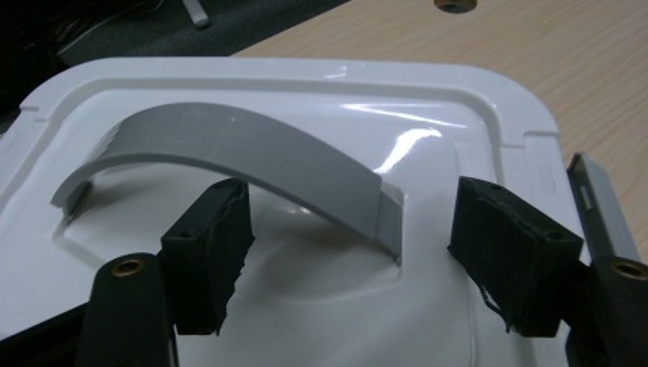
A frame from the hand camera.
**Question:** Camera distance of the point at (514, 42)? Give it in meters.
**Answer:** 0.348 m

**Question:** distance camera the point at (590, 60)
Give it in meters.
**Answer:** 0.325 m

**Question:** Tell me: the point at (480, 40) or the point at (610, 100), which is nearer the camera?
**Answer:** the point at (610, 100)

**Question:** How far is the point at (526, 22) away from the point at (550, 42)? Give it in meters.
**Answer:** 0.039 m

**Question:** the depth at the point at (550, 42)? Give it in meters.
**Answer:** 0.344 m

